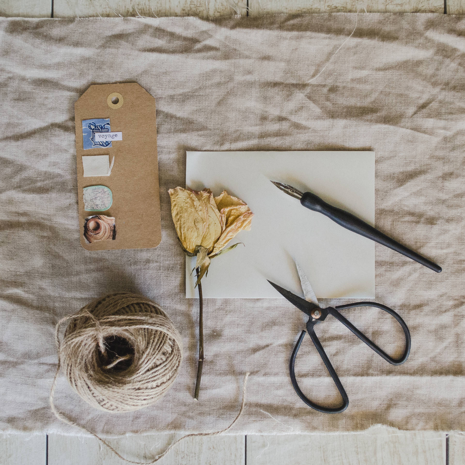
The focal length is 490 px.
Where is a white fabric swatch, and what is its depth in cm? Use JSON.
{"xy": [96, 165], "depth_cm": 38.0}
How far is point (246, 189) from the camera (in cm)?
38.0
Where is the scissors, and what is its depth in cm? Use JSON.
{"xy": [319, 317], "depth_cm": 36.2}
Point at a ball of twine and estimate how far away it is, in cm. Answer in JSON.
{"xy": [120, 352], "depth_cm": 35.3}
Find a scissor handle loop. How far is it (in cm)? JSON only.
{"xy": [329, 369], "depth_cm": 36.8}
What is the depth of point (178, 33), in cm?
38.0
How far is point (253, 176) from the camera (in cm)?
38.0
